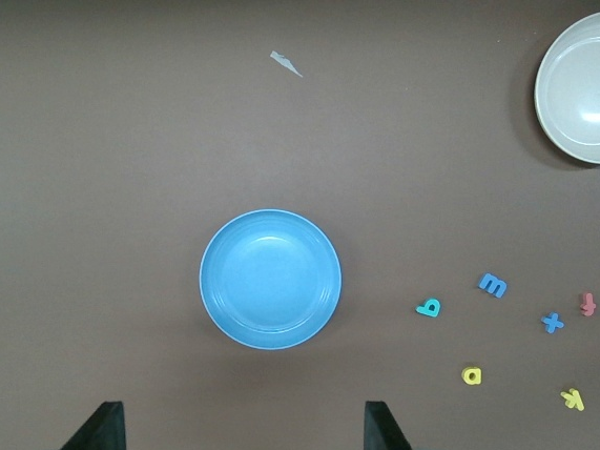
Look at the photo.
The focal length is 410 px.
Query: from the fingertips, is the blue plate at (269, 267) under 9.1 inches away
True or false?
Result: False
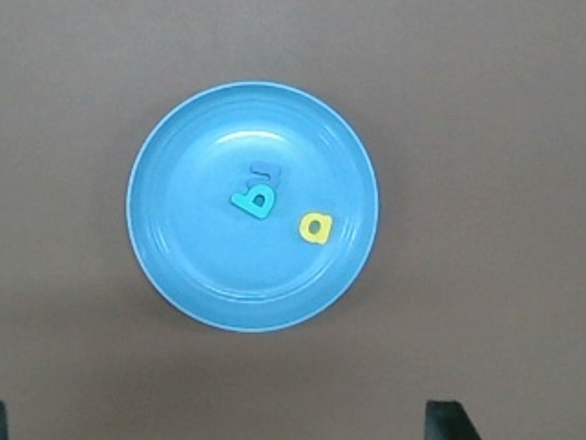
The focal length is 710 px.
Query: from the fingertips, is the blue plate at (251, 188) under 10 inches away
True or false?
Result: False
